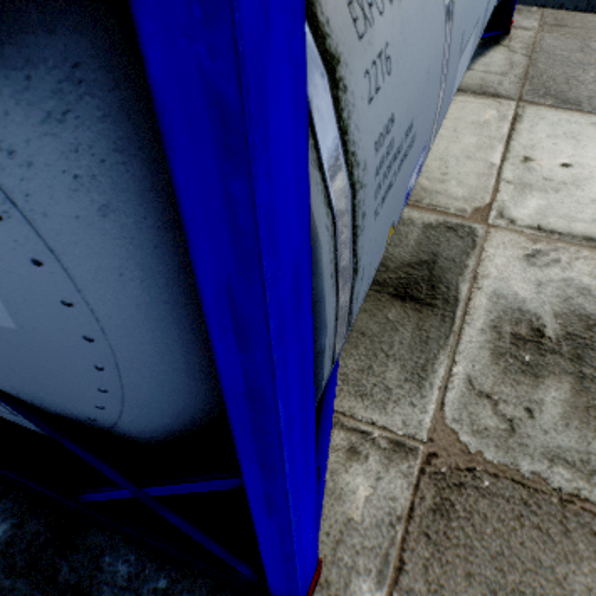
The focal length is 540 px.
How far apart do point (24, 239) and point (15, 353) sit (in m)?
0.50

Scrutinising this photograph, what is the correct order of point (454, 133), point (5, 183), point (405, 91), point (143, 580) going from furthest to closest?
point (454, 133) → point (143, 580) → point (405, 91) → point (5, 183)

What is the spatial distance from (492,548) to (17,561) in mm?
2149

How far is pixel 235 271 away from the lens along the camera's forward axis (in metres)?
0.87

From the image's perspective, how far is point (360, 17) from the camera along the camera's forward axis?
131cm

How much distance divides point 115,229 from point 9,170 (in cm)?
24

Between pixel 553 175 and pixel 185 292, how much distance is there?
4083mm

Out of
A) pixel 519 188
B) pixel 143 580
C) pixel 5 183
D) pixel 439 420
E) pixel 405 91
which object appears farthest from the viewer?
pixel 519 188

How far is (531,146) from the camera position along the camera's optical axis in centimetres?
470

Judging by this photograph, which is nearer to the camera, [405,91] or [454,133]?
[405,91]

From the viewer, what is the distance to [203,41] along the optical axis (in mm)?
594

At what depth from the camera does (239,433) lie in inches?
52.0

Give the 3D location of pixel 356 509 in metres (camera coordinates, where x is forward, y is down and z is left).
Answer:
(2.67, 1.00, -0.29)

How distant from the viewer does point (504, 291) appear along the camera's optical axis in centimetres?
355

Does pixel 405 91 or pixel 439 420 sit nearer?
pixel 405 91

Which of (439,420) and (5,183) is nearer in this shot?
(5,183)

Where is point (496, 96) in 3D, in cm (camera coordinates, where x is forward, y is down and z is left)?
(535, -211, -207)

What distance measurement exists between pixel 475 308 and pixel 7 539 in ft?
9.29

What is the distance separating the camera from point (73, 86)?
97 centimetres

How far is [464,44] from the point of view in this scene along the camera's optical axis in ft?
8.78

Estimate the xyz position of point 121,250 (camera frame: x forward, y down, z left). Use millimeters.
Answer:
(1222, -112, 395)

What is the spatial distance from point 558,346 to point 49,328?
2866 mm

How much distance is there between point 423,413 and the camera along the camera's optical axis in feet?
9.79
